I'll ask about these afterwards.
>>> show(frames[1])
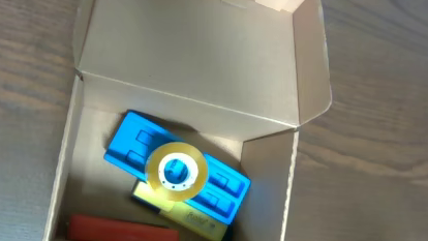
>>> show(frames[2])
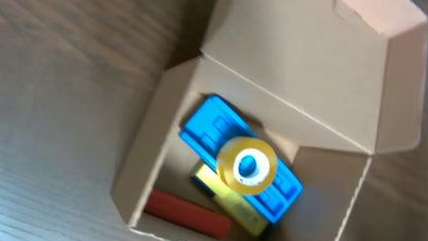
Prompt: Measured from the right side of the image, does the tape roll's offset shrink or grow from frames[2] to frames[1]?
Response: grow

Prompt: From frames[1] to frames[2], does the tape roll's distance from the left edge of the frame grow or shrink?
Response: grow

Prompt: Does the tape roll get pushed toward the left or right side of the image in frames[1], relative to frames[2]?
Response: left

